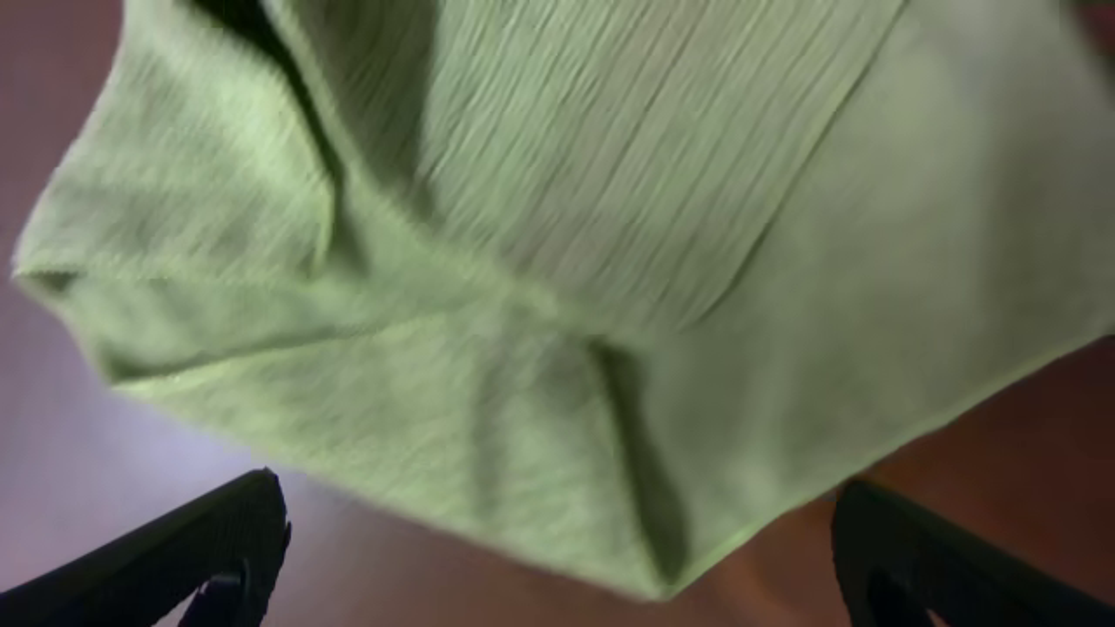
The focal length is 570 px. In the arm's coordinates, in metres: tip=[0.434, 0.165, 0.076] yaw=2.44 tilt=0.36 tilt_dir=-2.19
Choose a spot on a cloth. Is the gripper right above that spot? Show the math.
Cloth: pixel (575, 298)
Where the gripper would land: (561, 402)
Error right in the picture ≈ 0.005 m
Error up in the picture ≈ 0.033 m
Picture right, in the arm's axes = (cos(yaw), sin(yaw)) = (cos(2.44), sin(2.44)) = (-0.764, 0.645)
Picture up, in the arm's axes = (-sin(yaw), cos(yaw)) = (-0.645, -0.764)
Move = error right · picture right + error up · picture up = 0.005 · (-0.764, 0.645) + 0.033 · (-0.645, -0.764) = (-0.025, -0.022) m
Goal = tip + move = (0.434, 0.165) + (-0.025, -0.022) = (0.409, 0.143) m
Distance to move = √((-0.025)² + (-0.022)²) = 0.033 m
Lined up (within 0.02 m)? 0.033 ≥ 0.02, so no
